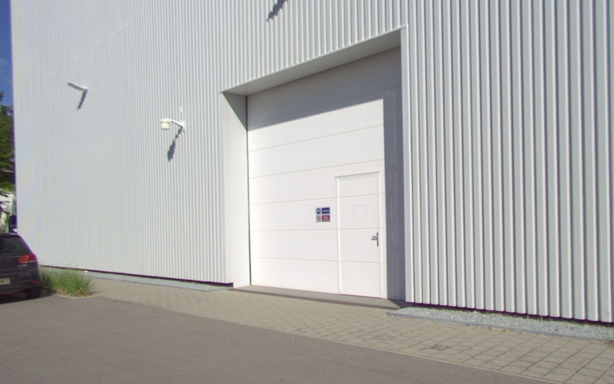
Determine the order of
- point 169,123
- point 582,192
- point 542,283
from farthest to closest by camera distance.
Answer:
point 169,123
point 542,283
point 582,192

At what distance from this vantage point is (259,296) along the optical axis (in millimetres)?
10249

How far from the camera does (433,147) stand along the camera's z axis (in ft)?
24.0

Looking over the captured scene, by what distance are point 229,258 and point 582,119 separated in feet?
25.8

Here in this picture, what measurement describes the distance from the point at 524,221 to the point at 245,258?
697 cm

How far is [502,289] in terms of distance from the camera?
6.40m

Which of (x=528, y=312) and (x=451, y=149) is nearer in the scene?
(x=528, y=312)

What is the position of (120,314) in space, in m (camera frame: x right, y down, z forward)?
(-3.23, 2.09, 8.79)

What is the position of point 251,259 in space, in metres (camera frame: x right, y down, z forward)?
(-1.27, 1.55, 11.59)

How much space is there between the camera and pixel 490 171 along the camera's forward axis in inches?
261

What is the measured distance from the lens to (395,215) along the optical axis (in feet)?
28.1

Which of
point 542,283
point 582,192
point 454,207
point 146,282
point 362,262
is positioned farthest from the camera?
point 146,282

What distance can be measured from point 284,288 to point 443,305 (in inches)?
176

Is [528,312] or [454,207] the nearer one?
[528,312]

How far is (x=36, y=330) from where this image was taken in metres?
7.84

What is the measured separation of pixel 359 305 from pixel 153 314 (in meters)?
3.62

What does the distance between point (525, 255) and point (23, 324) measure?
313 inches

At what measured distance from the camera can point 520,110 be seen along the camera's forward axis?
6.36 meters

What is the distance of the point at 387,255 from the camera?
28.5ft

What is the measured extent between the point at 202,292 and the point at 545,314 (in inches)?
294

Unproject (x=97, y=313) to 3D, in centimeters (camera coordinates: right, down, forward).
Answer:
(-373, 213, 907)

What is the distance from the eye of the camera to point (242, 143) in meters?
11.8

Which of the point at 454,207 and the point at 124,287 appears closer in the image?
the point at 454,207
